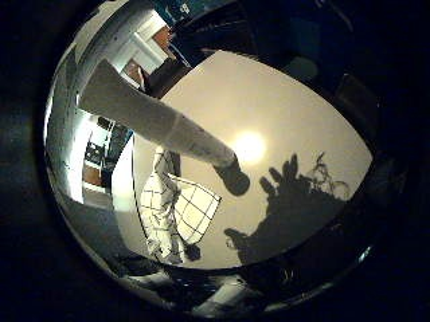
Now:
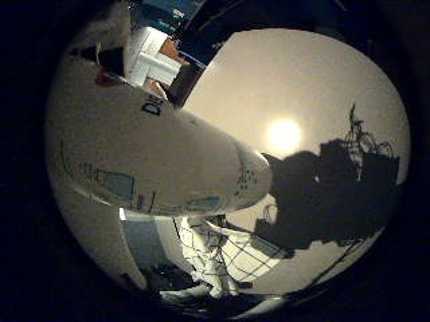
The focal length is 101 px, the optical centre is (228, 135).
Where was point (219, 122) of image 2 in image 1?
[189, 112]
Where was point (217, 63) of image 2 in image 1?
[200, 69]
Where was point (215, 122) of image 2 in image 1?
[186, 112]
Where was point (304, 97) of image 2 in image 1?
[239, 103]
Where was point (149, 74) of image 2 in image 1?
[135, 57]
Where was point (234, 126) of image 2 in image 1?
[198, 115]
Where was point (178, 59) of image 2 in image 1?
[166, 51]
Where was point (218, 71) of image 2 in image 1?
[197, 77]
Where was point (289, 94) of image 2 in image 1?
[232, 101]
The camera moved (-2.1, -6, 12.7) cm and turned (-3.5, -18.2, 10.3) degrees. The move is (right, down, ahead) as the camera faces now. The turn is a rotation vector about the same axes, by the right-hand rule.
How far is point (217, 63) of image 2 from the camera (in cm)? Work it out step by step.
In image 1: (200, 69)
Lens distortion: too large to triangulate
Depth by eye ≈ 36.8 cm
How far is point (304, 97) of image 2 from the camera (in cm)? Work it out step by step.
In image 1: (239, 103)
Lens distortion: too large to triangulate
Depth by eye ≈ 13.1 cm
